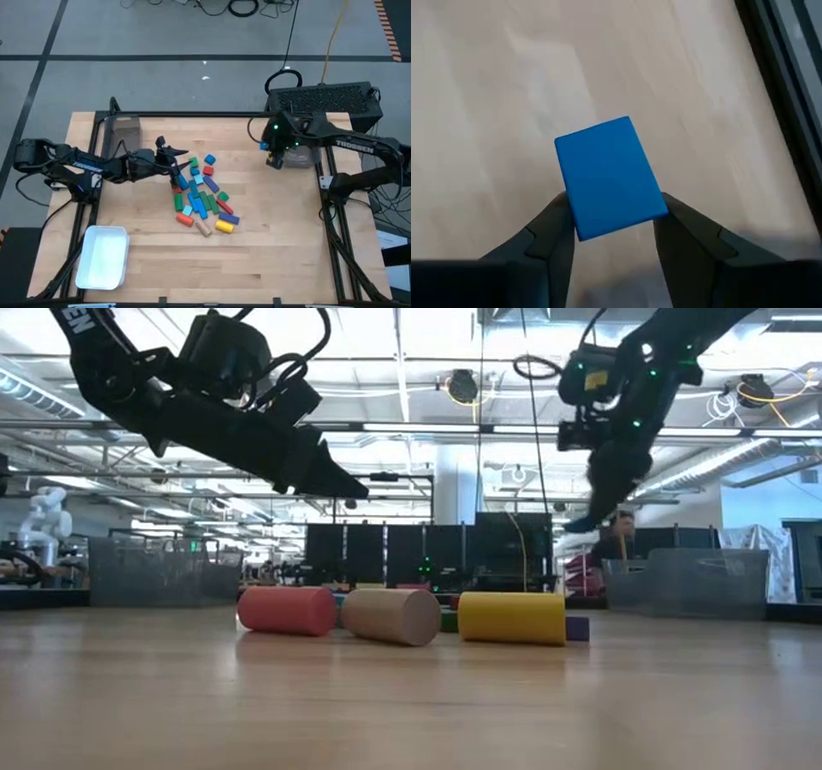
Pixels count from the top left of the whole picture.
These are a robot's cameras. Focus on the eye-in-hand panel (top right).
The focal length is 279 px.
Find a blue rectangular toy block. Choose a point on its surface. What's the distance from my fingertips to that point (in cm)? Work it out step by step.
Where the fingertips would meet: at (616, 203), depth ≈ 10.9 cm
Blue rectangular toy block: at (609, 176), depth ≈ 9.0 cm
Forward = object depth - fingertip depth = 9.0 - 10.9 = -1.9 cm
Right of the fingertips ≈ -0.4 cm
Down from the fingertips ≈ -1.2 cm
Total distance = sqrt(forward^2 + right^2 + down^2) = sqrt((-1.9)^2 + (-0.4)^2 + (-1.2)^2) = 2.3 cm
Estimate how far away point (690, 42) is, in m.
0.240
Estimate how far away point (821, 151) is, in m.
0.235
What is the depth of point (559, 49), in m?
0.221
